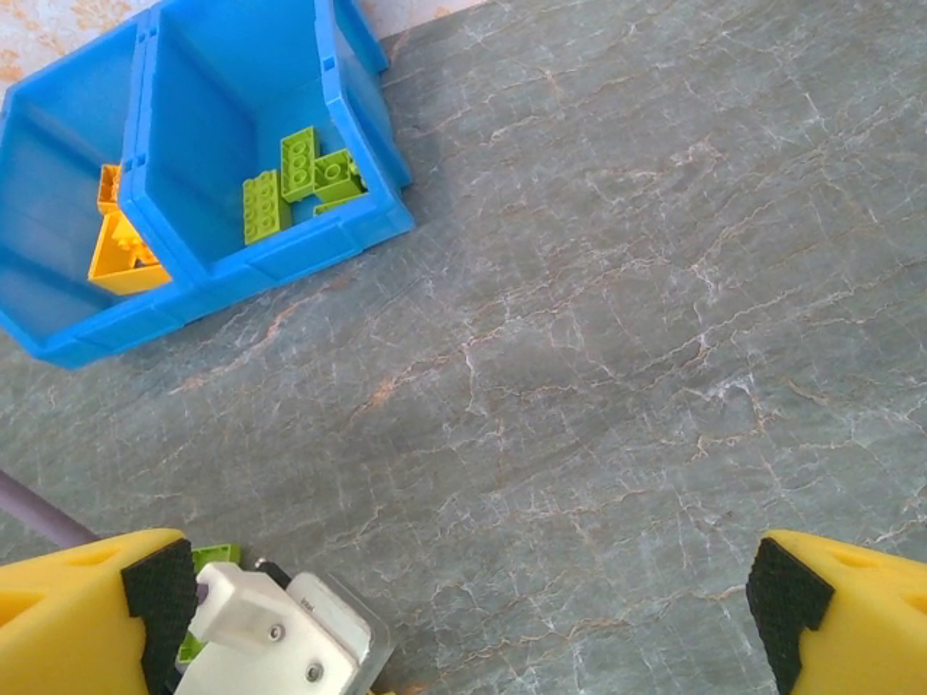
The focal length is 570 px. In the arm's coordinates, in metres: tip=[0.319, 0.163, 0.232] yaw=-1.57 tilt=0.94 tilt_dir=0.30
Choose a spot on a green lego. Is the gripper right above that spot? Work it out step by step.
Green lego: pixel (300, 145)
Going straight down, the gripper lands at: (631, 585)
Error right in the image: about -0.224 m
Error up in the image: about 0.333 m
Image right, in the arm's axes = (cos(yaw), sin(yaw)) = (cos(-1.57), sin(-1.57)) = (0.001, -1.000)
Image up, in the arm's axes = (-sin(yaw), cos(yaw)) = (1.000, 0.001)
Move = error right * image right + error up * image up = -0.224 * (0.001, -1.000) + 0.333 * (1.000, 0.001) = (0.333, 0.224) m
Goal = tip + move = (0.319, 0.163) + (0.333, 0.224) = (0.652, 0.387) m
Length of the move = sqrt(0.333^2 + 0.224^2) = 0.401 m
Lined up (within 0.02 m)? 0.401 >= 0.02, so no
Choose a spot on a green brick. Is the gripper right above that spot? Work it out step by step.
Green brick: pixel (339, 181)
Going straight down, the gripper lands at: (631, 585)
Error right in the image: about -0.176 m
Error up in the image: about 0.276 m
Image right, in the arm's axes = (cos(yaw), sin(yaw)) = (cos(-1.57), sin(-1.57)) = (0.001, -1.000)
Image up, in the arm's axes = (-sin(yaw), cos(yaw)) = (1.000, 0.001)
Move = error right * image right + error up * image up = -0.176 * (0.001, -1.000) + 0.276 * (1.000, 0.001) = (0.276, 0.176) m
Goal = tip + move = (0.319, 0.163) + (0.276, 0.176) = (0.595, 0.339) m
Length of the move = sqrt(0.276^2 + 0.176^2) = 0.327 m
Lined up (within 0.02 m)? 0.327 >= 0.02, so no
